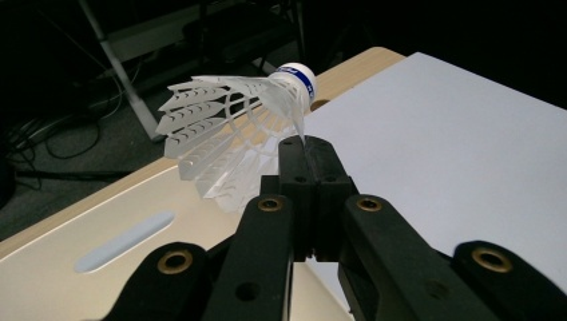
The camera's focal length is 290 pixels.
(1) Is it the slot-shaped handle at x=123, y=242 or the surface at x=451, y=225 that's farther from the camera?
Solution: surface at x=451, y=225
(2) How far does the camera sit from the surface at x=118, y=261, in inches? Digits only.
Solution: 9.6
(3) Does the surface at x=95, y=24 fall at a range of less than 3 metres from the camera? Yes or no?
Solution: yes
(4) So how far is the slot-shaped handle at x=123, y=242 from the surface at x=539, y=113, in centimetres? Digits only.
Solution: 60.0
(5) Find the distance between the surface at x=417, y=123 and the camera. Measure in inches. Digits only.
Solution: 17.8
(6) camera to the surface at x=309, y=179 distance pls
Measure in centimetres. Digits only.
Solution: 8.6
